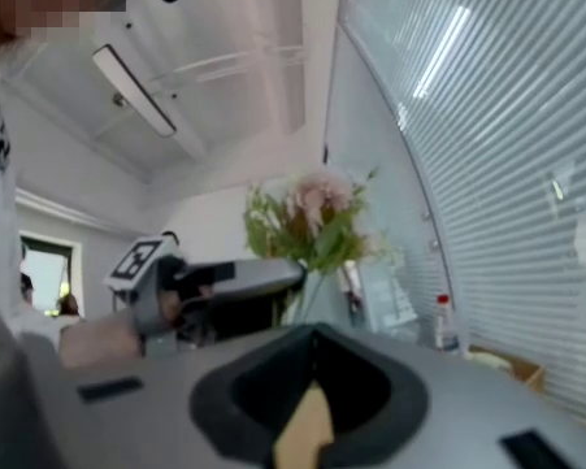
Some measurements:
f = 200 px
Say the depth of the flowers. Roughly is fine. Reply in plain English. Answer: About 17 centimetres.
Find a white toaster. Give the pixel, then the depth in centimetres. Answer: I can't spot any white toaster.
